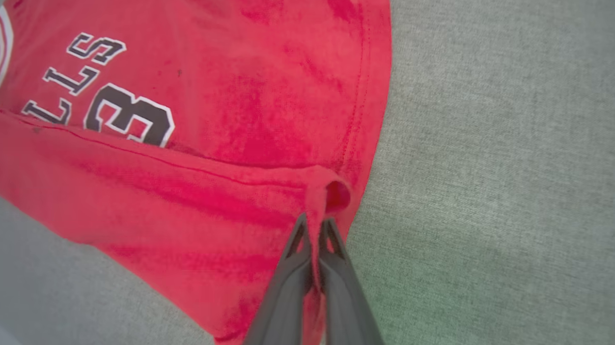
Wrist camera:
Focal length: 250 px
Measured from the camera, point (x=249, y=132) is 15.4 cm away.
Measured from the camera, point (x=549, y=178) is 12.4 cm away.
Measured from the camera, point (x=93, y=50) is 20.3 cm away.
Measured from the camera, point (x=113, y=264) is 16.7 cm away.
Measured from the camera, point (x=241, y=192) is 14.0 cm away.
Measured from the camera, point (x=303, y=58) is 15.7 cm away.
